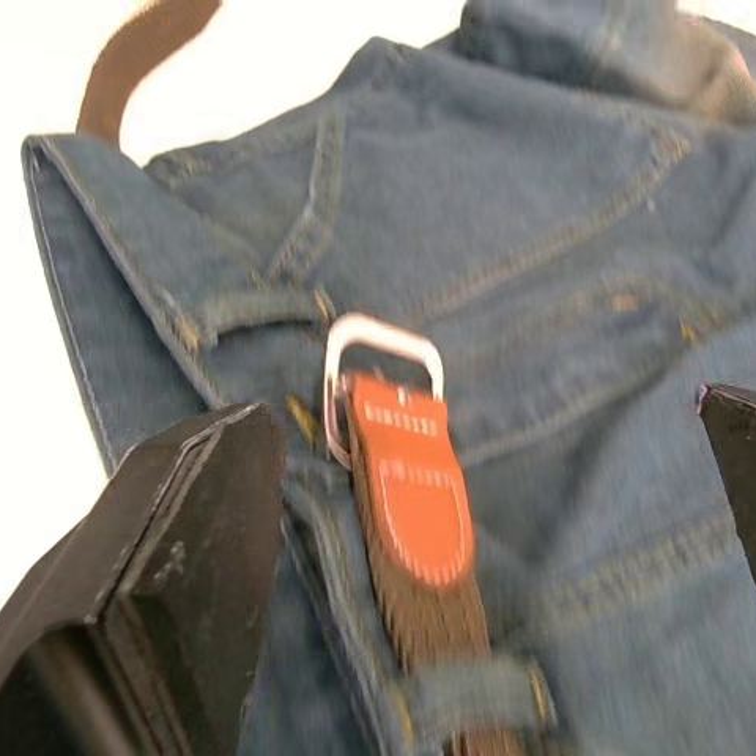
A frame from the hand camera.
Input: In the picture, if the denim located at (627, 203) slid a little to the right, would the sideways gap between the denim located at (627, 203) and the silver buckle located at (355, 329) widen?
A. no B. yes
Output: B.
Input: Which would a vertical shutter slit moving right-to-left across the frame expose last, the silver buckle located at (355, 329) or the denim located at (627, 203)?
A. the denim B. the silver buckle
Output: B.
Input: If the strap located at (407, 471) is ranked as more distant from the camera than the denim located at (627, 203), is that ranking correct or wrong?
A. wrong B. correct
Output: A.
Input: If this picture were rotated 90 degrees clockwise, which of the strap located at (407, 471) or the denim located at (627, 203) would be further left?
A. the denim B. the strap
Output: B.
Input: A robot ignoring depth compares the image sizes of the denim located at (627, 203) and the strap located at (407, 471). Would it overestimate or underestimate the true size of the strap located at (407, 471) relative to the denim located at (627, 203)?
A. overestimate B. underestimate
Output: A.
